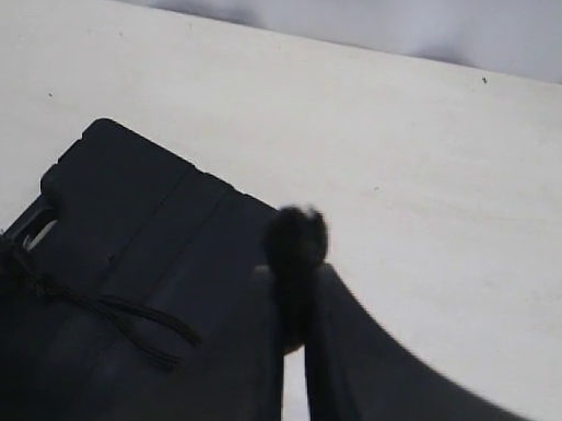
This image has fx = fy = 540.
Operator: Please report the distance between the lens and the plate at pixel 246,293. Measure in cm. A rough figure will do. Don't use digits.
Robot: Not in this picture
